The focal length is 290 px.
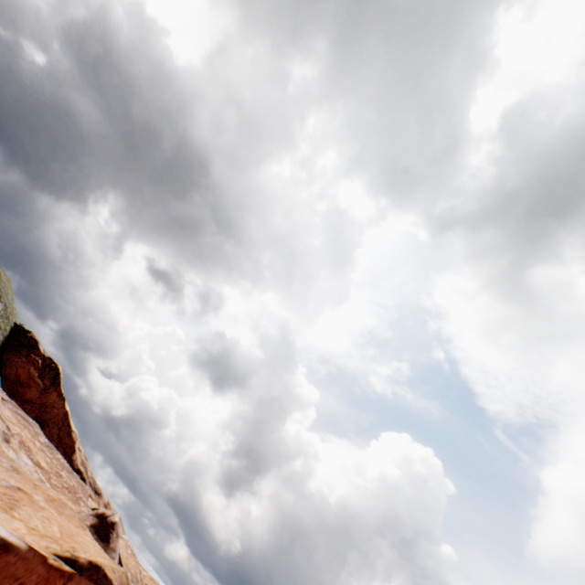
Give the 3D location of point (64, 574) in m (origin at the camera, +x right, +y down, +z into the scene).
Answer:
(-7.07, 8.74, 9.06)

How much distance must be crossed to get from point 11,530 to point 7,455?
8.10 m

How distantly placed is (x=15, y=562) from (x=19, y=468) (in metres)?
7.83

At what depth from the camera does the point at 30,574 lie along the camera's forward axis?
835 cm

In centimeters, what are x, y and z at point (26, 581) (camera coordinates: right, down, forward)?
(-750, 818, 827)

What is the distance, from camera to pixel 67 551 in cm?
973

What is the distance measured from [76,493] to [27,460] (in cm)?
1626

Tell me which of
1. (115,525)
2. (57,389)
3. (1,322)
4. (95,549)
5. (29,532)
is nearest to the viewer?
(29,532)

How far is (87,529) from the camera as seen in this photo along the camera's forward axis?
547 inches

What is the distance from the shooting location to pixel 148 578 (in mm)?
39281

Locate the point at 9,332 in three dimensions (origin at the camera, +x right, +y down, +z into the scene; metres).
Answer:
(-44.34, 6.23, 45.84)

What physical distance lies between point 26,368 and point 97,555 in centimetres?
4731

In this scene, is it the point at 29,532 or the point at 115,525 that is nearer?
the point at 29,532

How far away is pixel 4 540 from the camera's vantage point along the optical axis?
799cm

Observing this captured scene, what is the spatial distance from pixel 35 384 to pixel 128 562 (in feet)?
99.0

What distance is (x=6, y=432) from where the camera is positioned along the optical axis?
1727cm

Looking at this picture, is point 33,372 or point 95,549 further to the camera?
point 33,372

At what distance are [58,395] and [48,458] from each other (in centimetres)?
1971

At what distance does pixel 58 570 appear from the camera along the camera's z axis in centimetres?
894

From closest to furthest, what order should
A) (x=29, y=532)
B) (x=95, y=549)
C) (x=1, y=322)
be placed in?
(x=29, y=532)
(x=95, y=549)
(x=1, y=322)

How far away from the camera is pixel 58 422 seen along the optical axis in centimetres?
4544

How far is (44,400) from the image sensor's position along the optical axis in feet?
146
